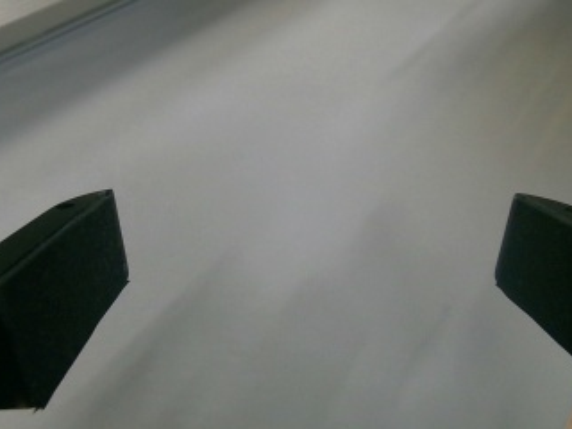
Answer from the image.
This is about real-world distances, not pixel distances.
For the log: distance between the point at x=156, y=40 and the point at x=290, y=224? A rough figure will do.

~12 cm.

What depth does the camera see the point at x=156, y=40 at? A rough figure will do.

~19 cm.

What's the z-distance of the point at x=290, y=99 from the camera? A rough figure will do.

~18 cm.

Estimate the camera's range to the point at x=319, y=93. A rough figure will do.

~18 cm.

What depth would a depth sensor at the camera report for the point at x=283, y=240? A rough figure will do.

~14 cm.

depth check: the point at x=290, y=224 beyond the point at x=435, y=140? True or false?

False.

How far does the camera sit from the point at x=553, y=383? A rough figure will do.

~12 cm.

